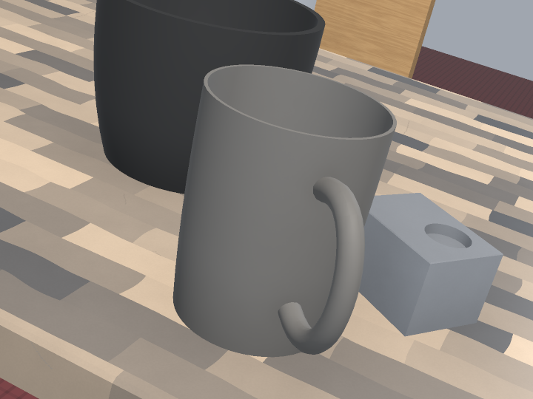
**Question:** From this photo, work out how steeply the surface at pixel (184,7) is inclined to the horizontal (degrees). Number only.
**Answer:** 88

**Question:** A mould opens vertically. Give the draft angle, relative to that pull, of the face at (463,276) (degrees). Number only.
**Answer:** 0

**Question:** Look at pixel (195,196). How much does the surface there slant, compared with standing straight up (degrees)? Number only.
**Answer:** 1

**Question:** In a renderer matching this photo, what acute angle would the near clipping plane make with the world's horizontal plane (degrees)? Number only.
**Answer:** 65

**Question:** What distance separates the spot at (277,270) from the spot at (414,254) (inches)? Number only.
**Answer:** 3.2

